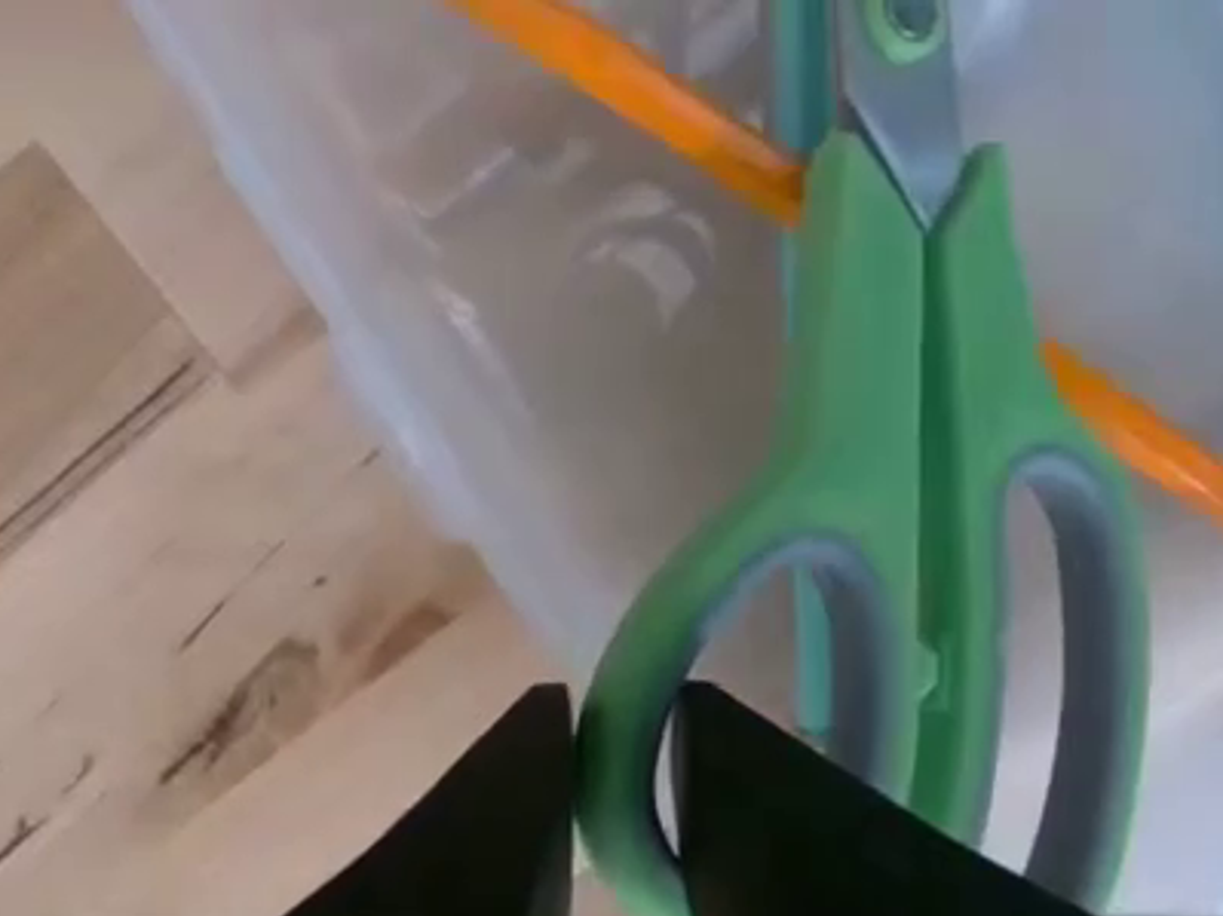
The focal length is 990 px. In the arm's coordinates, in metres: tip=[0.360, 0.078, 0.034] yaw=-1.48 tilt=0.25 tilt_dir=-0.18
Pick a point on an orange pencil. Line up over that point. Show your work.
Orange pencil: at (1147, 461)
Spot straight below the gripper: (634, 720)
Error right in the image ≈ 0.079 m
Error up in the image ≈ 0.028 m
Image right, in the arm's axes = (cos(yaw), sin(yaw)) = (cos(-1.48), sin(-1.48)) = (0.091, -0.996)
Image up, in the arm's axes = (-sin(yaw), cos(yaw)) = (0.996, 0.091)
Move = error right · image right + error up · image up = 0.079 · (0.091, -0.996) + 0.028 · (0.996, 0.091) = (0.035, -0.076) m
New position = tip + move = (0.360, 0.078) + (0.035, -0.076) = (0.395, 0.002) m
Distance to move = √(0.035² + (-0.076)²) = 0.084 m
Already lined up (within 0.02 m)? 0.084 ≥ 0.02, so no
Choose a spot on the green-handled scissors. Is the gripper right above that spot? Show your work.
Green-handled scissors: at (924, 583)
Spot straight below the gripper: (634, 720)
Error right in the image ≈ 0.032 m
Error up in the image ≈ 0.014 m
Image right, in the arm's axes = (cos(yaw), sin(yaw)) = (cos(-1.48), sin(-1.48)) = (0.091, -0.996)
Image up, in the arm's axes = (-sin(yaw), cos(yaw)) = (0.996, 0.091)
Move = error right · image right + error up · image up = 0.032 · (0.091, -0.996) + 0.014 · (0.996, 0.091) = (0.017, -0.031) m
New position = tip + move = (0.360, 0.078) + (0.017, -0.031) = (0.377, 0.047) m
Distance to move = √(0.017² + (-0.031)²) = 0.035 m
Lined up (within 0.02 m)? 0.035 ≥ 0.02, so no
